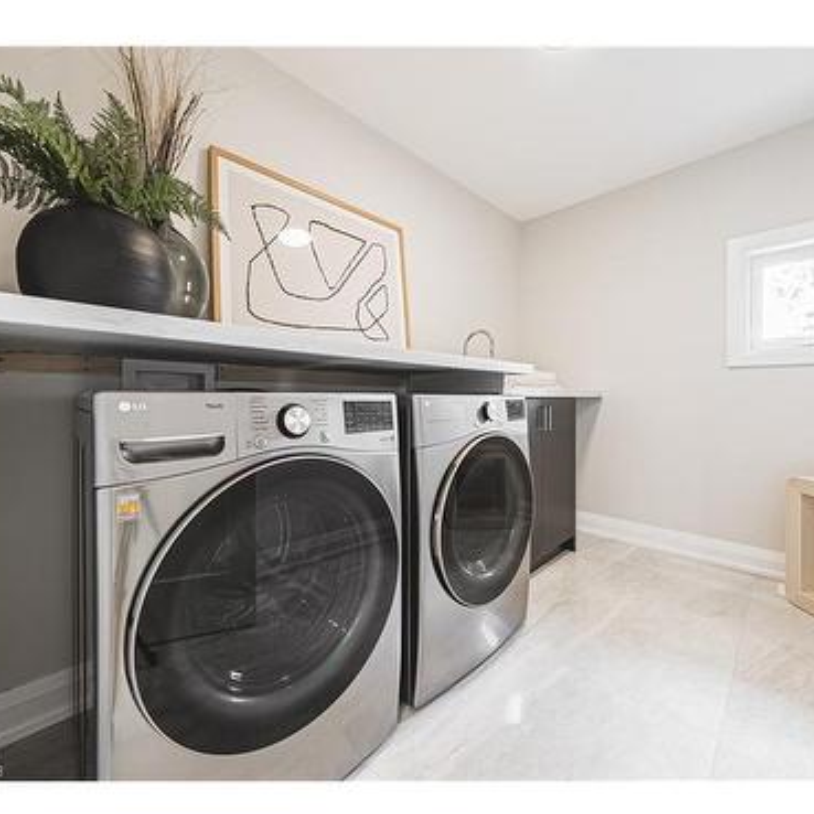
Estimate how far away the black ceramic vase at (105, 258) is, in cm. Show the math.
Edges: (15, 251), (174, 273)
True size: about 27.6 cm
Size in pixels = sqrt((174 - 15)^2 + (273 - 251)^2) = 161 px
Focal length: about 410 px
Depth = focal length * true size / size in pixels = 410 * 27.6 / 161 = 70.3 cm
